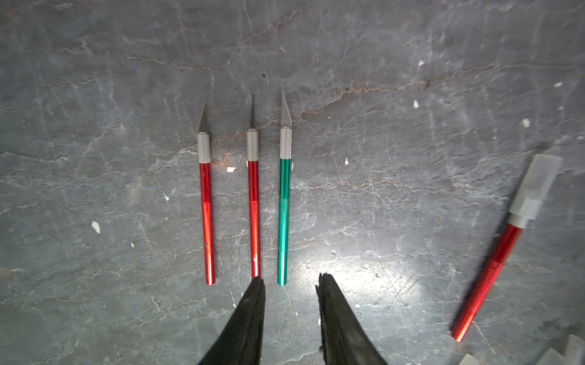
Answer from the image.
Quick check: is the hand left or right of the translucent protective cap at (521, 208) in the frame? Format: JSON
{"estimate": "left"}
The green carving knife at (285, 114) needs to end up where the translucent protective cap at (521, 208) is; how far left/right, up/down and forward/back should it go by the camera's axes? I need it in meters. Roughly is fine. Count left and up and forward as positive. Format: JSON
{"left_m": -0.16, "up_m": -0.06, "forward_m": -0.01}
